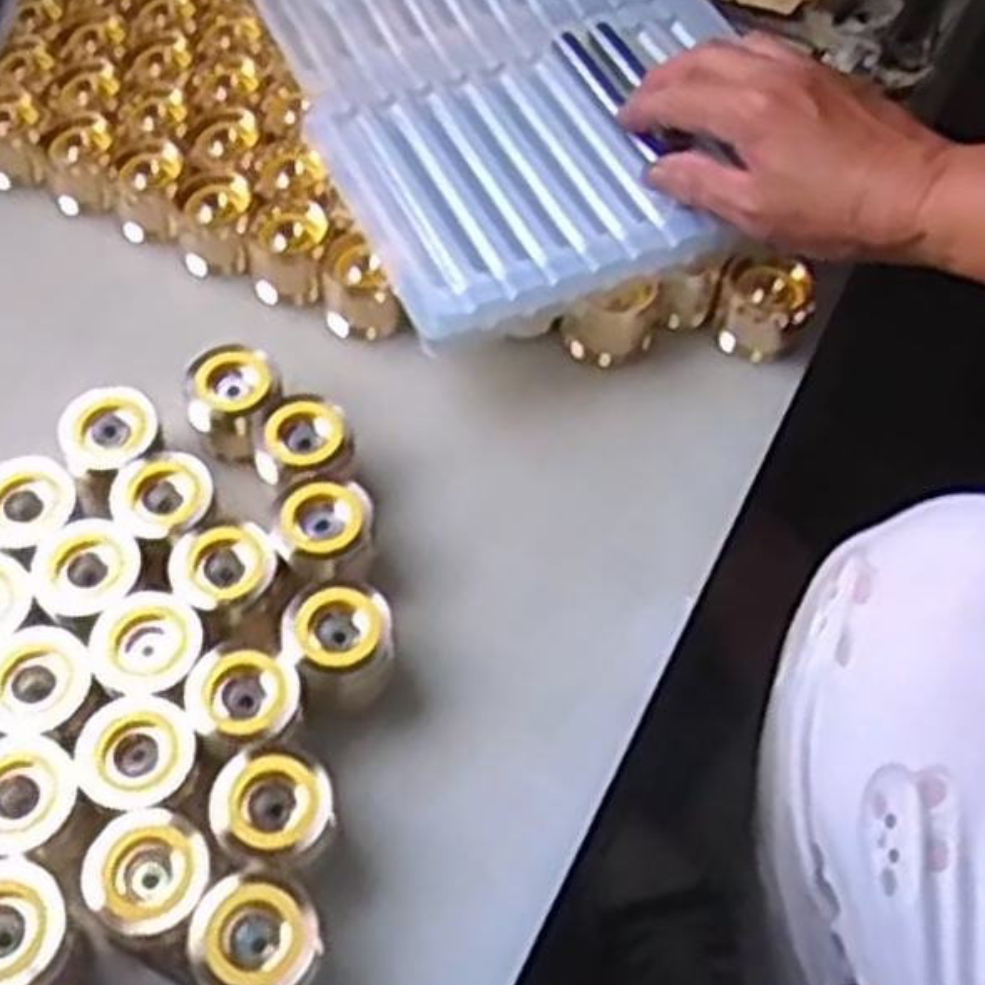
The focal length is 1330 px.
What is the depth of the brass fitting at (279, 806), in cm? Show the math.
Endpoints: (207, 806), (335, 806)
Real size ≈ 4.5 cm
Size in pixels = 335 − 207 = 128 px
Distance from the camera = focal length × real size ÷ size in pixels = 1330 × 4.5 ÷ 128 = 46.8 cm
